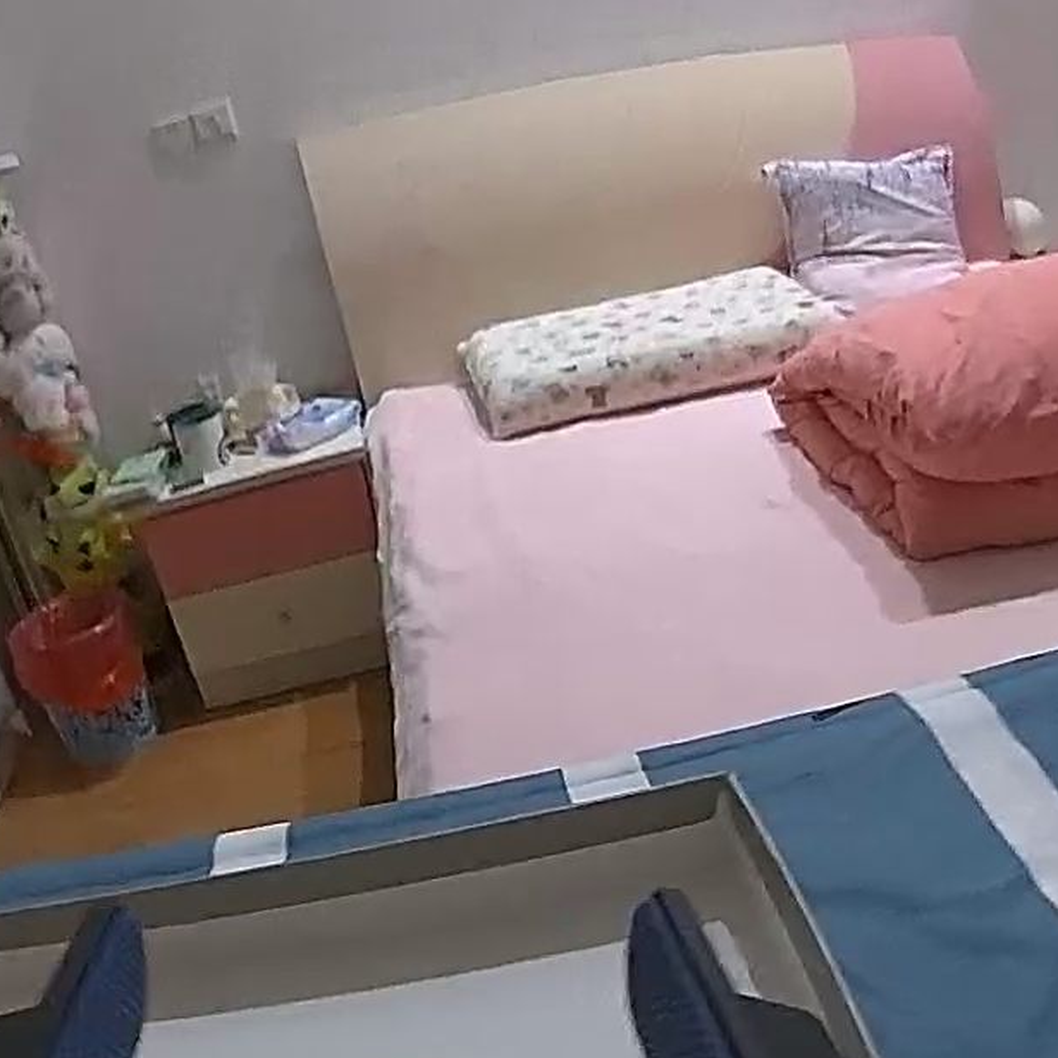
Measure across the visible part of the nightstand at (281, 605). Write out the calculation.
Physical size ≈ 46.4 cm
Edges: (244, 457), (302, 686)
Size in the image = √((302 − 244)² + (686 − 457)²) = 236 px
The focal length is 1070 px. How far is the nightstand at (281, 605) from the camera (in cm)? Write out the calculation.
Depth = focal length × physical size / size in the image = 1070 × 46.4 / 236 = 210.4 cm
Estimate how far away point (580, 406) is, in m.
1.71
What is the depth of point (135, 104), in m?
1.94
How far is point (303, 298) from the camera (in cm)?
212.3
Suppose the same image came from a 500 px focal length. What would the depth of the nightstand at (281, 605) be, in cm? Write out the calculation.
Depth = focal length × physical size / size in the image = 500 × 46.4 / 236 = 98.3 cm
